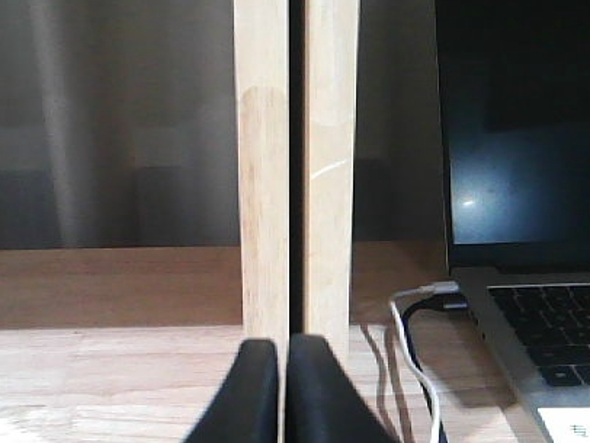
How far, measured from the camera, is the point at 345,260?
0.852 ft

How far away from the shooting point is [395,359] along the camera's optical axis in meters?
0.445

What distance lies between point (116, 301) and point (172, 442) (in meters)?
0.155

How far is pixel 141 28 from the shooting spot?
24.03 inches

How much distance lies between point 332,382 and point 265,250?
15.7 centimetres

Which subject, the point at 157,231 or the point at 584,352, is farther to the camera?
the point at 157,231

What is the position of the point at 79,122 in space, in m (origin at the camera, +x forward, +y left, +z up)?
(0.638, 0.194, 0.089)

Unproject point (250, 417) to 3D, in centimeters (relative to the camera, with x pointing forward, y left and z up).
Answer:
(8.9, 0.6, -2.4)

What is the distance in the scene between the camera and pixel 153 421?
15.30 inches

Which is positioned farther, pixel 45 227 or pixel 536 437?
pixel 45 227

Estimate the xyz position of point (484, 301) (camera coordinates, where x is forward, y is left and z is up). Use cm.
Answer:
(48.3, -12.6, -5.3)

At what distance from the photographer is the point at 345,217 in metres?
0.249

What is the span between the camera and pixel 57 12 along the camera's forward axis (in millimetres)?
596

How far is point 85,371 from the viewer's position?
42.9 centimetres

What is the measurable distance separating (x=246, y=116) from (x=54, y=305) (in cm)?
31.6

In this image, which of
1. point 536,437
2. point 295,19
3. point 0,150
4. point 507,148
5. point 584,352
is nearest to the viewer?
point 295,19

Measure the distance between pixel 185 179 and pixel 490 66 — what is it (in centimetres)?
29.5

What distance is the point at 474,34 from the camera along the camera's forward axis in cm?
52.7

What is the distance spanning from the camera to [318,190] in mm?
244

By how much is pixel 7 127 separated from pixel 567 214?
0.470m

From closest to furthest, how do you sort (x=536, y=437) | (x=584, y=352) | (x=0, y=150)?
(x=536, y=437)
(x=584, y=352)
(x=0, y=150)

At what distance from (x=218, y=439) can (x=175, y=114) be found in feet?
1.915
